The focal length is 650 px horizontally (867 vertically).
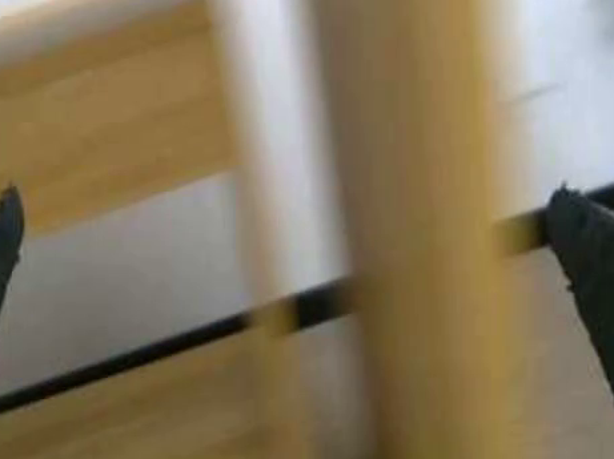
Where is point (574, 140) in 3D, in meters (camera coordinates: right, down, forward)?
(0.420, -0.107, 1.072)

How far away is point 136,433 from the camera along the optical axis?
740 mm

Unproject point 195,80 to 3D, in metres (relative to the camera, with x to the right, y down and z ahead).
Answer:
(-0.077, -0.076, 0.434)

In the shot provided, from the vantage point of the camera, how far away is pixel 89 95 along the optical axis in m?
0.42

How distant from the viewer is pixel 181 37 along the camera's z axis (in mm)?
425

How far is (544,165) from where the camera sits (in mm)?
1074

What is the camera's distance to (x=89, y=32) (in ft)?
1.35

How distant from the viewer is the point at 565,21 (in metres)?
1.01

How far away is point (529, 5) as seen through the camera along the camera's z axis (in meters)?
0.99

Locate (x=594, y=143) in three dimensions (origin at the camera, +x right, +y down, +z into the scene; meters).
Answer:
(0.454, -0.104, 1.081)

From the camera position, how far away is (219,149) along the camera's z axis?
449 mm

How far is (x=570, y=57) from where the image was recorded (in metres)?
1.03
